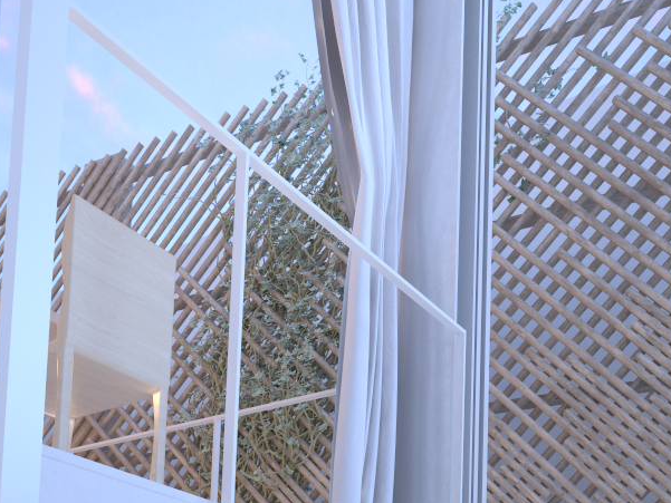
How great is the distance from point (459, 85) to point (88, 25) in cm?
107

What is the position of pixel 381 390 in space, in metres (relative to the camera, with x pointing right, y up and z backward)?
(0.09, -0.25, -1.84)

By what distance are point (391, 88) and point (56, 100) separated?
1.82 meters

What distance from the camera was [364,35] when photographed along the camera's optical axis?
2133mm

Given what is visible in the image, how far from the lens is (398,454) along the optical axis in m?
1.88

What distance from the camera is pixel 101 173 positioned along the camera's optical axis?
5627 mm

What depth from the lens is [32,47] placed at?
16.3 inches

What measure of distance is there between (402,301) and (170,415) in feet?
9.00

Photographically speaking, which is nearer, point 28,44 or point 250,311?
point 28,44

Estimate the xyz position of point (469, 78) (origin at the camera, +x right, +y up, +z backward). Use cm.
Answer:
(28, 33, -228)

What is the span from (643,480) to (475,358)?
170 cm

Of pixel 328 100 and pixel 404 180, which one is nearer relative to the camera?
pixel 404 180

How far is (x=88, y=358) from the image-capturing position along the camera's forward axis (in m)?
1.32

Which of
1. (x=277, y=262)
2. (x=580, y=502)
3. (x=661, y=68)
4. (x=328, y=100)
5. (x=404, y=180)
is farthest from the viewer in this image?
(x=277, y=262)

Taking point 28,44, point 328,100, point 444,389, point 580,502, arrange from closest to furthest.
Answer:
point 28,44
point 444,389
point 328,100
point 580,502

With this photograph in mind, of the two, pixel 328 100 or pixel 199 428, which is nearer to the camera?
pixel 328 100

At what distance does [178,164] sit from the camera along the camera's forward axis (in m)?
5.32

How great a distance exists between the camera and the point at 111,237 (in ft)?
4.65

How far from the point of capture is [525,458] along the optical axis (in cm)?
361

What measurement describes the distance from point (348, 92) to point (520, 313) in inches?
141

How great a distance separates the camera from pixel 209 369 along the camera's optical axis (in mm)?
4556

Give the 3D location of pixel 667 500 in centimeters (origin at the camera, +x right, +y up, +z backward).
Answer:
(120, -83, -328)

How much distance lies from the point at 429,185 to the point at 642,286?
1879 millimetres
